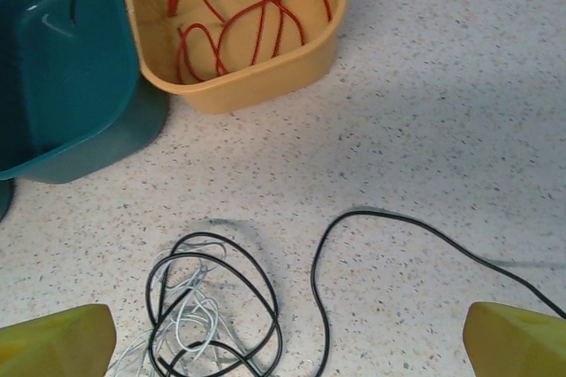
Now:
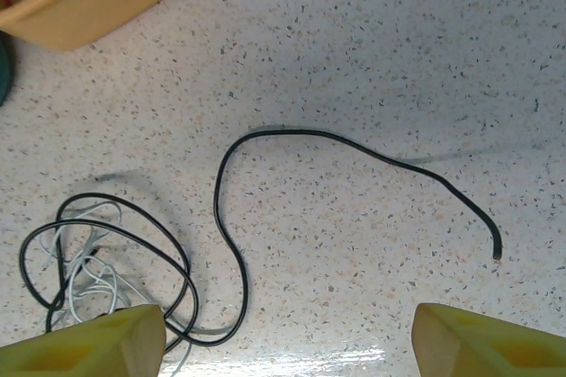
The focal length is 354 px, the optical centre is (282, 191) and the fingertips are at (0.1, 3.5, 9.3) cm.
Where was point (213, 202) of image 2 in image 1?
[311, 263]
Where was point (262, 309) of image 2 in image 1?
[337, 370]
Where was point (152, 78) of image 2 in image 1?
[276, 148]
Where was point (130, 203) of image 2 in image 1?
[240, 247]
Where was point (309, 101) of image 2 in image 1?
[409, 193]
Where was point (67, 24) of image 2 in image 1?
[226, 98]
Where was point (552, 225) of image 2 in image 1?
out of view
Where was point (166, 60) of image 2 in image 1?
[291, 136]
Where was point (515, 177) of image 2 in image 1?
out of view
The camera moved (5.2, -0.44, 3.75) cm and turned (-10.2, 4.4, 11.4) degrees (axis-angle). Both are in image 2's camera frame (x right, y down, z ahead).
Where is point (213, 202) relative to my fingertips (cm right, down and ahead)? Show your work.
Same point in image 1: (311, 263)
Lens distortion: small
Without the rotation = (311, 263) rotated by (10.2, -4.4, -11.4) degrees = (291, 195)
Disparity in x = 291 - 213 = 78 px
Pixels from centre = 291 - 282 = 9 px
Depth = (focal length · move right - pixels from centre · move ahead) / disparity = (354 · 5.2 - 9 · 3.75) / 78 = (1840.8 - 33.75) / 78 = 1807.05 / 78 = 23.2 cm
Right of the camera = (x - centre x) · depth / focal length = (213 - 282) · 23.2 / 354 = -4.5 cm
Down from the camera = (y - centre y) · depth / focal length = (202 - 191) · 23.2 / 354 = 0.7 cm
From the fingertips = (right, down, depth) - fingertips = (-4.5, 0.7, 23.2) - (0.1, 3.5, 9.3) = (-4.6, -2.8, 13.9) cm
Between the fingers? no
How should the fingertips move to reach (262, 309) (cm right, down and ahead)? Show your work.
Same point in image 1: (337, 370)
Lens distortion: small
Without the rotation = (337, 370) rotated by (10.2, -4.4, -11.4) degrees = (332, 285)
Disparity in x = 332 - 262 = 70 px
Pixels from centre = 332 - 282 = 50 px
Depth = (focal length · move right - pixels from centre · move ahead) / disparity = (354 · 5.2 - 50 · 3.75) / 70 = (1840.8 - 187.5) / 70 = 1653.3 / 70 = 23.6 cm
Right of the camera = (x - centre x) · depth / focal length = (262 - 282) · 23.6 / 354 = -1.3 cm
Down from the camera = (y - centre y) · depth / focal length = (309 - 191) · 23.6 / 354 = 7.9 cm
From the fingertips = (right, down, depth) - fingertips = (-1.3, 7.9, 23.6) - (0.1, 3.5, 9.3) = (-1.4, 4.4, 14.3) cm
Between the fingers? no
